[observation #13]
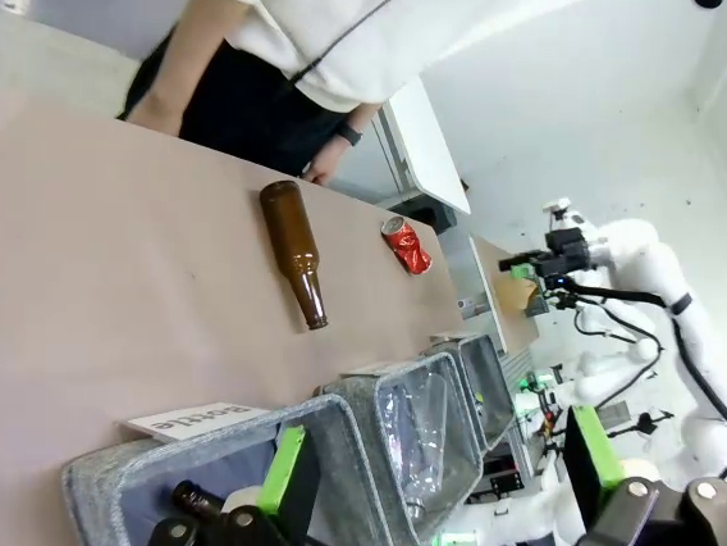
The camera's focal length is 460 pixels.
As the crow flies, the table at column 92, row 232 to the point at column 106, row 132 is 115 millimeters.
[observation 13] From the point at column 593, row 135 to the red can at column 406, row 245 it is 3420 millimeters.
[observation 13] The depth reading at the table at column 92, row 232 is 361 millimeters.
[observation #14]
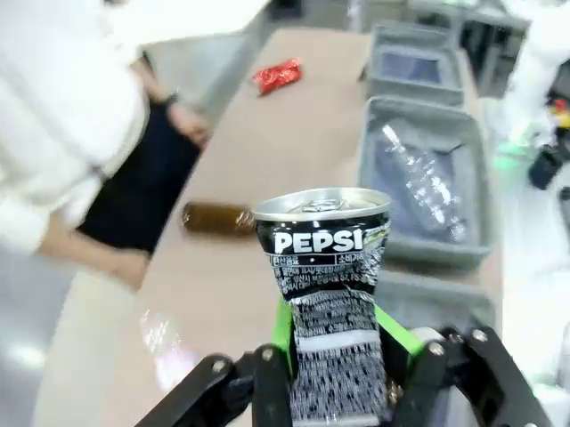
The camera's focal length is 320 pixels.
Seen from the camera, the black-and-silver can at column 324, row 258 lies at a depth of 104 millimeters.
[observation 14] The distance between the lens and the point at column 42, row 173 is 417 millimeters.
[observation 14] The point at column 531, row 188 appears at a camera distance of 692 millimeters.
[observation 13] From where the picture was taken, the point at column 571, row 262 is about 821 millimeters away.
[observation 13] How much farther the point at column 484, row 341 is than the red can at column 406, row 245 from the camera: 158 millimeters.
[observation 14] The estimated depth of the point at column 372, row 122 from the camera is 569 millimeters.
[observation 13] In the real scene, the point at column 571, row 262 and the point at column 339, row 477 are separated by 608 millimeters, point to point.
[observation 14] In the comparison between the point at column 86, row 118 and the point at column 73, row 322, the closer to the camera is the point at column 86, row 118.
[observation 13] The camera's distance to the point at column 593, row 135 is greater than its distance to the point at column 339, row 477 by 3070 millimeters.
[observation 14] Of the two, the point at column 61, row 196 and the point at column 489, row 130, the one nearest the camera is the point at column 61, row 196.
